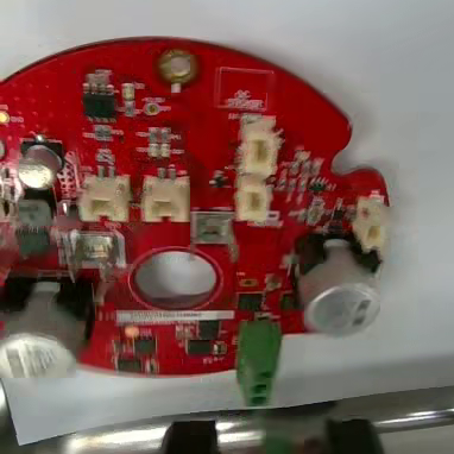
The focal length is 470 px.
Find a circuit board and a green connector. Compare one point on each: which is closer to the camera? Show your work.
Circuit board: pixel (232, 166), depth ≈ 8.9 cm
Green connector: pixel (258, 348), depth ≈ 11.3 cm
Depths: 8.9 < 11.3
Closer to the camera: circuit board
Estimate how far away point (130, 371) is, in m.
0.123
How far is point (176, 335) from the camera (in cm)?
11.8
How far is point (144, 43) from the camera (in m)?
0.075
